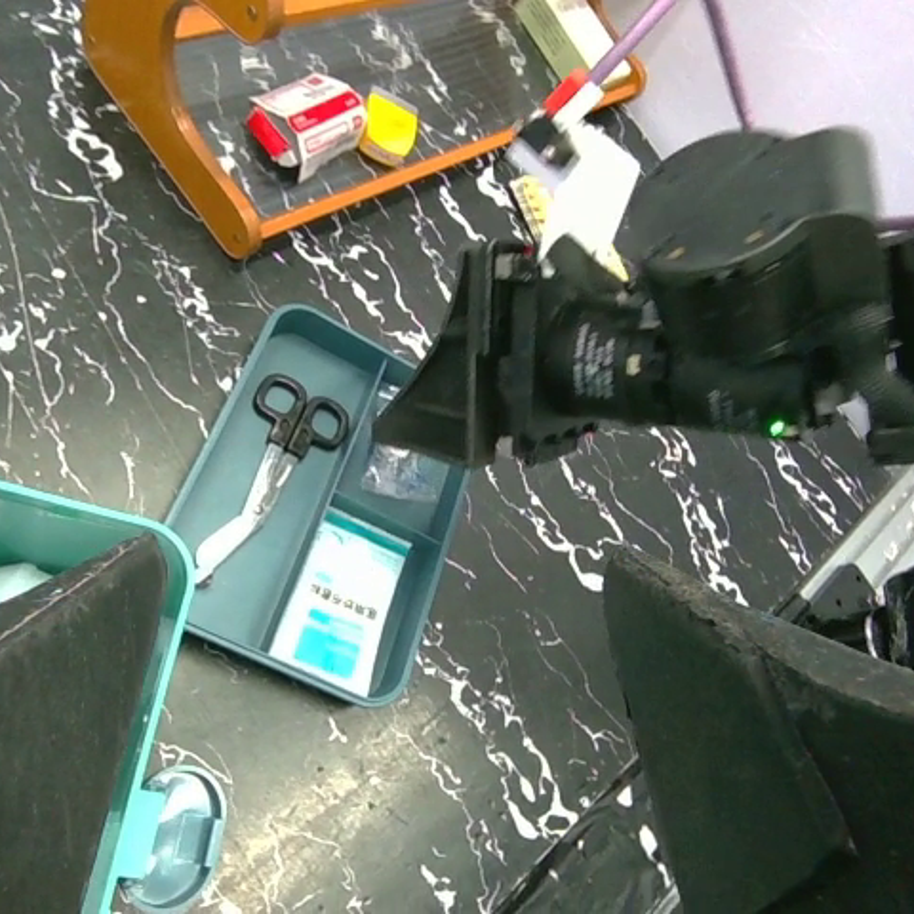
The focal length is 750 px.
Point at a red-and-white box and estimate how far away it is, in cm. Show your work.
Location: (307, 122)
Opposite edges: (288, 85), (332, 157)
Span in pixels = sqrt((332 - 288)^2 + (157 - 85)^2) = 84 px
True span ≈ 5.8 cm
Depth = focal length * true span / span in pixels = 750 * 5.8 / 84 = 51.8 cm
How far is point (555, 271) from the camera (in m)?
0.32
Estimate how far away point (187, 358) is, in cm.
45.7
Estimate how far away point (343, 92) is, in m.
0.54
